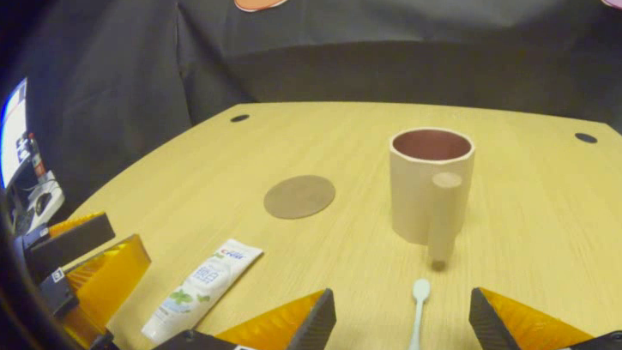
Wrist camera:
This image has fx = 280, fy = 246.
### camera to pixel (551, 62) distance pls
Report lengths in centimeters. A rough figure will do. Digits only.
38

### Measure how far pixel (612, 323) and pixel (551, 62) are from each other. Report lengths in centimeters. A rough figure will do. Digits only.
60

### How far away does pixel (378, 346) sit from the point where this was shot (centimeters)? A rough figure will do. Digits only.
16

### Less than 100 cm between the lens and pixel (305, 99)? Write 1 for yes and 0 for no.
1

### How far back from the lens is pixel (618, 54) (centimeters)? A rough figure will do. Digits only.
25

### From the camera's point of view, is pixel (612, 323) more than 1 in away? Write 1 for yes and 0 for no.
1

